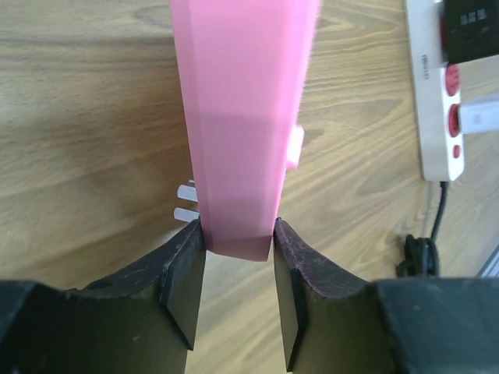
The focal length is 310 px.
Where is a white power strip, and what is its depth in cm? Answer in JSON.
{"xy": [435, 79], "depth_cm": 31.0}
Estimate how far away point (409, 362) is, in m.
0.029
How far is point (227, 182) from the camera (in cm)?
9.7
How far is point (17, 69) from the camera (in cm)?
12.0
